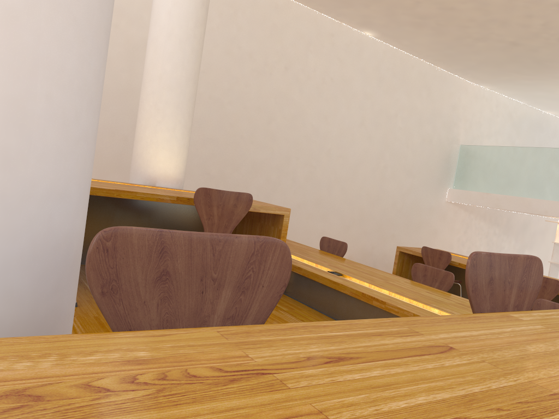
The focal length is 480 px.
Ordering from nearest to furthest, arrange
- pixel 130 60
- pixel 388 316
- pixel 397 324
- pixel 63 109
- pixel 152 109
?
pixel 397 324, pixel 63 109, pixel 388 316, pixel 152 109, pixel 130 60

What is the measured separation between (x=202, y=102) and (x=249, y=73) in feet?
2.40

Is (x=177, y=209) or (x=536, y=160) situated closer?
(x=177, y=209)

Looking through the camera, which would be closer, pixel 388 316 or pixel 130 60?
pixel 388 316

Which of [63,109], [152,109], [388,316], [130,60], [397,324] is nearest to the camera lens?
[397,324]

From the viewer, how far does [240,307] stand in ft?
2.98

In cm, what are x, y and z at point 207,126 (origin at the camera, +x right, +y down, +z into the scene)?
(-85, -98, 571)

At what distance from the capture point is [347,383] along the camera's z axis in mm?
513

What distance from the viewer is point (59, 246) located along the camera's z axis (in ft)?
2.89

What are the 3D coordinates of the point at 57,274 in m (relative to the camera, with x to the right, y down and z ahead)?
(-0.41, 0.12, 0.89)

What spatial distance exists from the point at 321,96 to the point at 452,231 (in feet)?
12.2

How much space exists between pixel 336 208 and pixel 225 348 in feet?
21.3

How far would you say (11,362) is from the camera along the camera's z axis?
443 mm

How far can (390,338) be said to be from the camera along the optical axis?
697mm

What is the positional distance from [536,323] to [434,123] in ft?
24.3

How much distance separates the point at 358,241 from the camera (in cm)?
732

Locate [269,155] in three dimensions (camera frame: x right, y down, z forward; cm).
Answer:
(-13, -69, 624)

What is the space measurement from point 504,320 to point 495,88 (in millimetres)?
8484

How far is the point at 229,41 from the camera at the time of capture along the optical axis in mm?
5719

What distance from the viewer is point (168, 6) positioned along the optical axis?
11.8 ft

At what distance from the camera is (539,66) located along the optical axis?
22.7 feet

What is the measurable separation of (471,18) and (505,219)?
480cm
